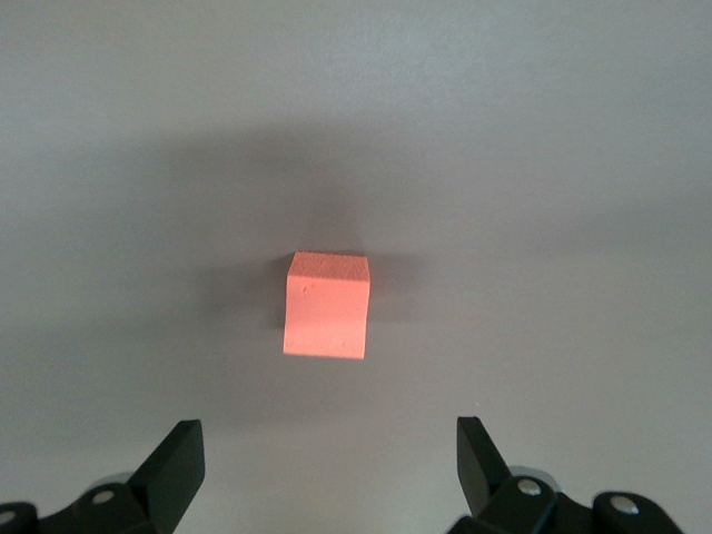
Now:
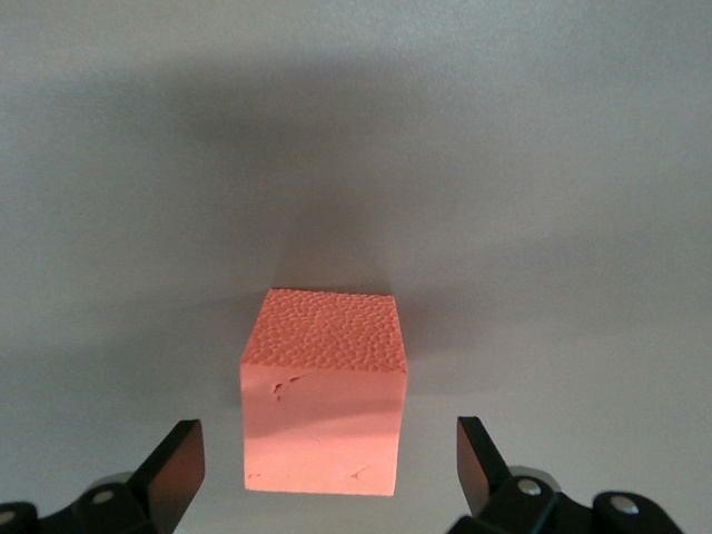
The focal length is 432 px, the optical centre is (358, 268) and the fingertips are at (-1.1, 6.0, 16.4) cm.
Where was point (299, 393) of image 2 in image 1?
[315, 293]
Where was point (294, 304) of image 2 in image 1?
[311, 257]
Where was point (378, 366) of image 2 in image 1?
[356, 280]
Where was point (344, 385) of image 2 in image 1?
[338, 288]
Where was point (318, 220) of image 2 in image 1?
[325, 213]
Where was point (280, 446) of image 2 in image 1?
[304, 325]
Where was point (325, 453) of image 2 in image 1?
[328, 329]
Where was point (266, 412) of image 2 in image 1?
[298, 303]
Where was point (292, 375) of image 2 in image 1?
[312, 282]
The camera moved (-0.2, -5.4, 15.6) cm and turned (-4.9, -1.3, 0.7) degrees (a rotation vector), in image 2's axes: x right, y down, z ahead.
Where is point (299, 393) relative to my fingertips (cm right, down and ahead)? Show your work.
Match in image 1: (315, 293)
Lens distortion: small
Corrected for the turn = (315, 293) rotated by (4.9, 1.3, -0.7) degrees = (325, 256)
Disparity in y = 256 − 393 = -137 px
Pixels from centre = 256 − 268 = -12 px
Depth = (focal length × move down − pixels from centre × move ahead) ÷ disparity = (432 × (-5.4) − (-12) × 15.6) ÷ (-137) = (-2332.8 − (-187.2)) ÷ (-137) = -2145.6 ÷ (-137) = 15.7 cm
Right of the camera = (x − centre x) × depth ÷ focal length = (299 − 358) × 15.7 ÷ 432 = -2.1 cm
Down from the camera = (y − centre y) × depth ÷ focal length = (393 − 268) × 15.7 ÷ 432 = 4.5 cm
Offset = (right, down, depth) − fingertips = (-2.1, 4.5, 15.7) − (-1.1, 6.0, 16.4) = (-1.0, -1.5, -0.7) cm
Between the fingers? maybe
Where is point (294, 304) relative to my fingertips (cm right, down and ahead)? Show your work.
Match in image 1: (311, 257)
Lens distortion: small
Corrected for the turn = (311, 257) rotated by (4.9, 1.3, -0.7) degrees = (320, 220)
Disparity in y = 220 − 304 = -84 px
Pixels from centre = 220 − 268 = -48 px
Depth = (focal length × move down − pixels from centre × move ahead) ÷ disparity = (432 × (-5.4) − (-48) × 15.6) ÷ (-84) = (-2332.8 − (-748.8)) ÷ (-84) = -1584 ÷ (-84) = 18.9 cm
Right of the camera = (x − centre x) × depth ÷ focal length = (294 − 358) × 18.9 ÷ 432 = -2.8 cm
Down from the camera = (y − centre y) × depth ÷ focal length = (304 − 268) × 18.9 ÷ 432 = 1.6 cm
Offset = (right, down, depth) − fingertips = (-2.8, 1.6, 18.9) − (-1.1, 6.0, 16.4) = (-1.7, -4.4, 2.5) cm
Between the fingers? no
